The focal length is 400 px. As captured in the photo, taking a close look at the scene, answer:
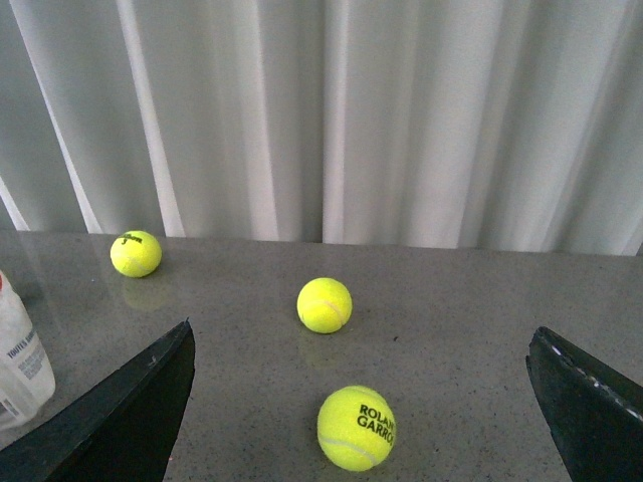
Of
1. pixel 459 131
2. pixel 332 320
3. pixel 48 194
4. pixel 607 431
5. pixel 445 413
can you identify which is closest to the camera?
pixel 607 431

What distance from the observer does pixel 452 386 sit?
0.43 m

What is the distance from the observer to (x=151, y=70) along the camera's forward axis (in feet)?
1.80

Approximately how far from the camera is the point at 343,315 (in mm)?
482

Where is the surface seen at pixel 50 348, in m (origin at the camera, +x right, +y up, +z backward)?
(-0.326, -0.124, -0.476)

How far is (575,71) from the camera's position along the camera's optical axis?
531mm

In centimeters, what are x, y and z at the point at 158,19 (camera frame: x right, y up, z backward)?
(-21.6, 29.8, -52.2)

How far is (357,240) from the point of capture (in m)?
0.70

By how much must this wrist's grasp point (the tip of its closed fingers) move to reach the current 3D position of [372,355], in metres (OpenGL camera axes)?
(0.051, -0.106, -0.364)

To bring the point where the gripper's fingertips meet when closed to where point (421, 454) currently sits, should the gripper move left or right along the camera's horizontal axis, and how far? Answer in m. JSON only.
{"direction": "right", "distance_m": 0.082}

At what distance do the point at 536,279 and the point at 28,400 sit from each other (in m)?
0.65

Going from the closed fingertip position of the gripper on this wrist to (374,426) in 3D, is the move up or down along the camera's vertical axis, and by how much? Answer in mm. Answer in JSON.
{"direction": "down", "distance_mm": 122}

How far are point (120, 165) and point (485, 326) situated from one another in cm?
62.3

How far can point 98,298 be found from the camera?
0.56 metres

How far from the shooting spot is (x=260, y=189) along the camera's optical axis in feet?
2.17

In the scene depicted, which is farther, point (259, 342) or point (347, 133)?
point (347, 133)

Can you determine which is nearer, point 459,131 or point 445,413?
point 445,413

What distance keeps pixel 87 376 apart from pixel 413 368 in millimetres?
362

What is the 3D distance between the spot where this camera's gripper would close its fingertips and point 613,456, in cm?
5.6

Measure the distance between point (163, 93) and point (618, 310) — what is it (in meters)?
0.71

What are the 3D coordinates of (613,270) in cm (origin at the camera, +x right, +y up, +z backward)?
(46.4, -4.0, -63.1)

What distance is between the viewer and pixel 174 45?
547mm

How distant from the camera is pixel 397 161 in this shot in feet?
2.10

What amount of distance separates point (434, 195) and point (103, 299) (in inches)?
20.46

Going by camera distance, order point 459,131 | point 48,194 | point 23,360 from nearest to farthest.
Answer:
point 23,360, point 459,131, point 48,194

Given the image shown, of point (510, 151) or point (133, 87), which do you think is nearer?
point (133, 87)

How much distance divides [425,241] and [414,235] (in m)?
0.02
